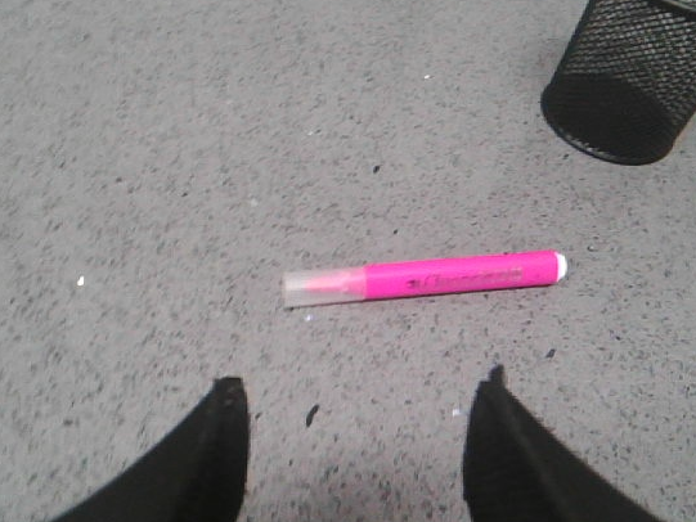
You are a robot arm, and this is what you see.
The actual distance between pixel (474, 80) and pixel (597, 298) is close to 16 centimeters.
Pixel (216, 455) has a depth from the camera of 9 centimeters.
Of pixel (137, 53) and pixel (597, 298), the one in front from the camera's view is pixel (597, 298).
